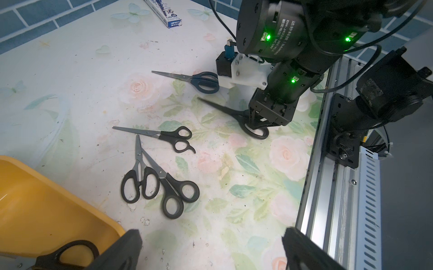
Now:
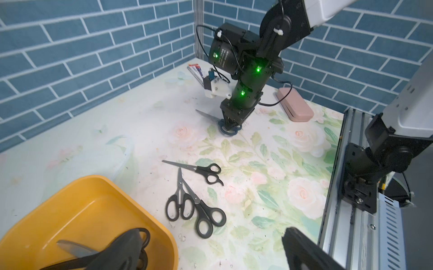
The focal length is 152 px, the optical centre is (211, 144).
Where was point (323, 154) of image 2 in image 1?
[308, 108]
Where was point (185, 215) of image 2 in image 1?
[148, 194]
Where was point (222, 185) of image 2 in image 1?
[193, 152]
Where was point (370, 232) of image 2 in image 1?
[351, 187]
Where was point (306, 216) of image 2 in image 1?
[289, 179]
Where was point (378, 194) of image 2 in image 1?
[360, 148]
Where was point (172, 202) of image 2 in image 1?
[130, 180]
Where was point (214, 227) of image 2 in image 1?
[185, 203]
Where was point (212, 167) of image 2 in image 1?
[180, 132]
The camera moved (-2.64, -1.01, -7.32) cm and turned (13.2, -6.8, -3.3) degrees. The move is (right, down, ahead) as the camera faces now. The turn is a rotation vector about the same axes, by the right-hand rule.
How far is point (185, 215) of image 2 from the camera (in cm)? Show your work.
In image 1: (148, 194)
Lens distortion: small, but non-square pixels can throw off triangulation
Depth: about 30.3 cm
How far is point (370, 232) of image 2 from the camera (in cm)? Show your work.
In image 1: (351, 187)
Lens distortion: small, but non-square pixels can throw off triangulation
Depth: about 30.8 cm
